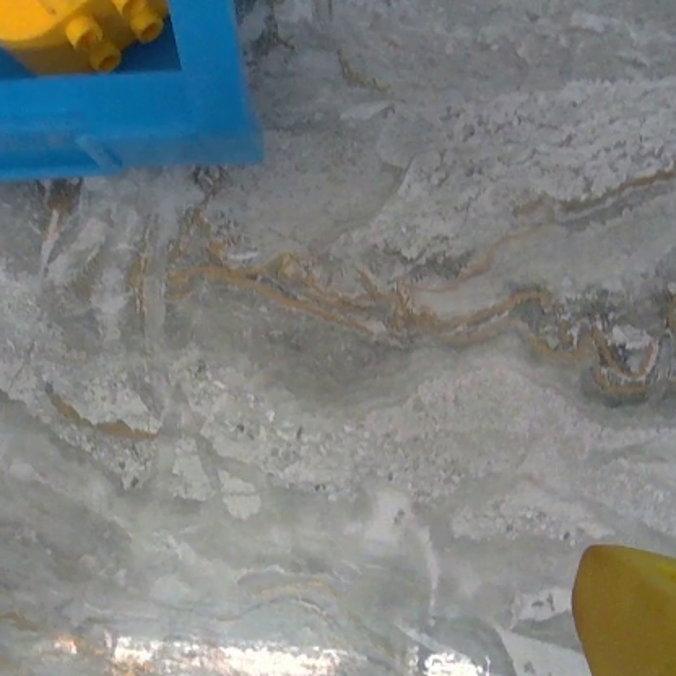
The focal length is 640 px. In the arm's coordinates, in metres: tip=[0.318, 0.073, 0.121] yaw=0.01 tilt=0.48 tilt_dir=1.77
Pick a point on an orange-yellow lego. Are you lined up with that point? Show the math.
Orange-yellow lego: pixel (72, 8)
Going straight down, the gripper lands at: (313, 465)
Offset right in the image ~ -0.060 m
Offset up in the image ~ 0.128 m
Image right, in the arm's axes = (cos(yaw), sin(yaw)) = (cos(0.01), sin(0.01)) = (1.000, 0.010)
Image up, in the arm's axes = (-sin(yaw), cos(yaw)) = (-0.010, 1.000)
Move = offset right * image right + offset up * image up = -0.060 * (1.000, 0.010) + 0.128 * (-0.010, 1.000) = (-0.061, 0.127) m
Target = tip + move = (0.318, 0.073) + (-0.061, 0.127) = (0.257, 0.200) m
Distance to move = sqrt((-0.061)**2 + 0.127**2) = 0.141 m
Lined up (within 0.02 m)? 0.141 >= 0.02, so no
